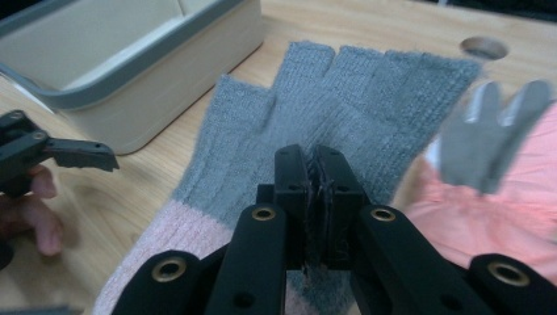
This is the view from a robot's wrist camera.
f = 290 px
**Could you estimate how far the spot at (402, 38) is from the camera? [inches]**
14 in

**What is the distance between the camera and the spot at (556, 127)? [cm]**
20 cm

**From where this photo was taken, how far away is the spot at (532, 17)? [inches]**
54 in

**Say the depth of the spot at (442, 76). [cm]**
10 cm

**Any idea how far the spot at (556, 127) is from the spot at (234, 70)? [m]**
0.31 m

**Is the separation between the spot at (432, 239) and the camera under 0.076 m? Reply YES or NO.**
NO

